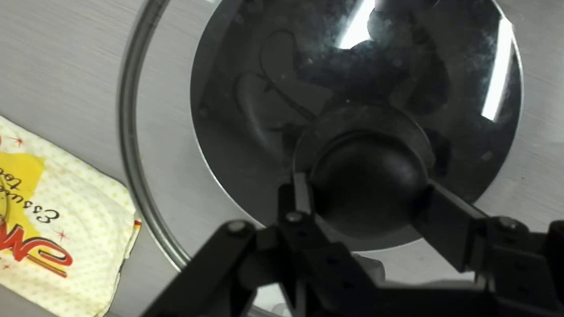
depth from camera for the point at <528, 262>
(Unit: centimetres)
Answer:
roughly 9.9 cm
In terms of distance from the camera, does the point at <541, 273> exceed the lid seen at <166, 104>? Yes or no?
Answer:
no
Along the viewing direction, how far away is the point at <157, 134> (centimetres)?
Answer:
roughly 45.6 cm
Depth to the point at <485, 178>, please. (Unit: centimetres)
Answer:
roughly 19.0 cm
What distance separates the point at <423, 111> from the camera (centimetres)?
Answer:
roughly 18.5 cm
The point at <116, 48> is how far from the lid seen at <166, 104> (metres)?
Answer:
roughly 0.081 m
